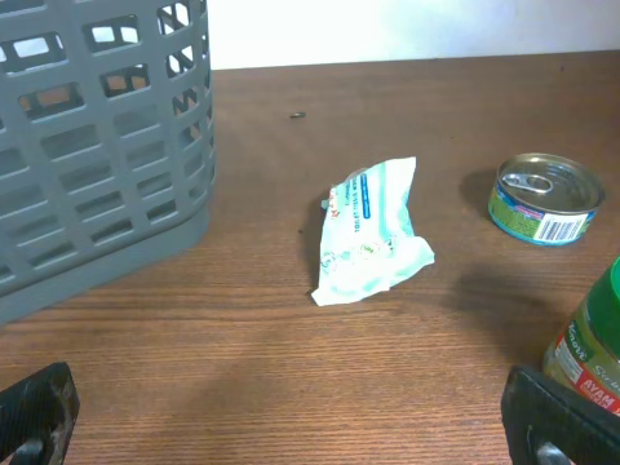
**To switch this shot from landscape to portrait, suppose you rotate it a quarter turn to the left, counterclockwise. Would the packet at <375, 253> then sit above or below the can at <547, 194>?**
below

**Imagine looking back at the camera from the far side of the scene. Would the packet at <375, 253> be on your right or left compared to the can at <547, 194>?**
right

